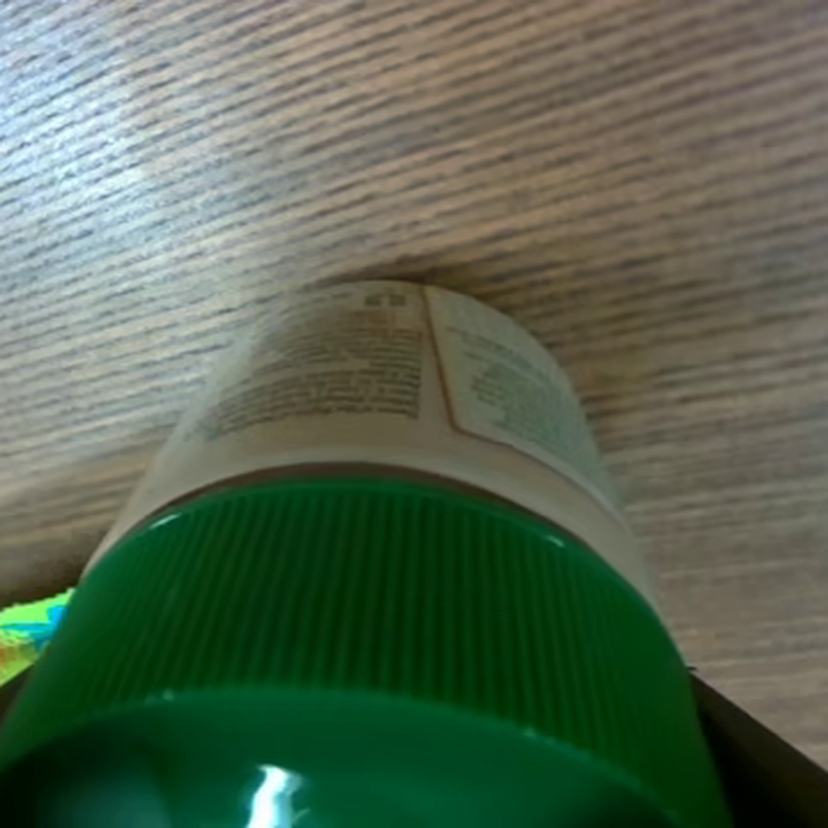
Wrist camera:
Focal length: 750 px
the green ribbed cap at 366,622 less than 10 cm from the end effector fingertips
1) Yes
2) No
1) Yes

